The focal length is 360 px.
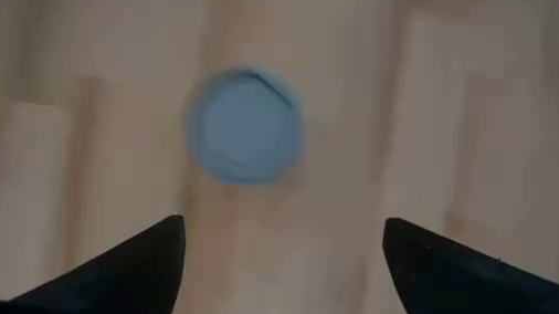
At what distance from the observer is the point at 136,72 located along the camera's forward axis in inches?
10.13

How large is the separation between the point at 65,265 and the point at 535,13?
1.272 ft

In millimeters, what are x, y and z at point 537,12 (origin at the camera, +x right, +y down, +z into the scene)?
(187, -104, 274)

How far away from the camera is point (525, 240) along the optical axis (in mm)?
265

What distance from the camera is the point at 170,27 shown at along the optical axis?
0.855 ft

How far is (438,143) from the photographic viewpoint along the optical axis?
0.265 m

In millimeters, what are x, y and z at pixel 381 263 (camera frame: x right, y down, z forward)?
(73, 77, 258)

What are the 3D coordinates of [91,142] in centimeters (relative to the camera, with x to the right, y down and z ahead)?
(-13.7, -1.1, 25.3)

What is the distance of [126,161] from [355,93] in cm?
17.3

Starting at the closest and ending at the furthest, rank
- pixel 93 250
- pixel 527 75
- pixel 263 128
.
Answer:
1. pixel 263 128
2. pixel 93 250
3. pixel 527 75

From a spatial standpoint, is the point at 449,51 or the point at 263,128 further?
the point at 449,51

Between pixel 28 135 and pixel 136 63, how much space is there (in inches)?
3.76

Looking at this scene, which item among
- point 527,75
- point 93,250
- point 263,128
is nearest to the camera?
point 263,128

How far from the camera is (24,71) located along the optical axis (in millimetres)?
254

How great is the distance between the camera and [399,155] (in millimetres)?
263

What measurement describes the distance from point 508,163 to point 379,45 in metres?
0.127

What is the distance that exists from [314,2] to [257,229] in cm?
16.9

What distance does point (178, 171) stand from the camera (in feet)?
0.836

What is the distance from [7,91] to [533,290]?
12.49 inches

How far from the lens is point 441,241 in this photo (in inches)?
3.50

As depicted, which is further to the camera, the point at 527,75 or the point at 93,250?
the point at 527,75

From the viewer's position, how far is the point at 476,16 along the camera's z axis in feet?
0.892

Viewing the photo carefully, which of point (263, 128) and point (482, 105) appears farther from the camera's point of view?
point (482, 105)
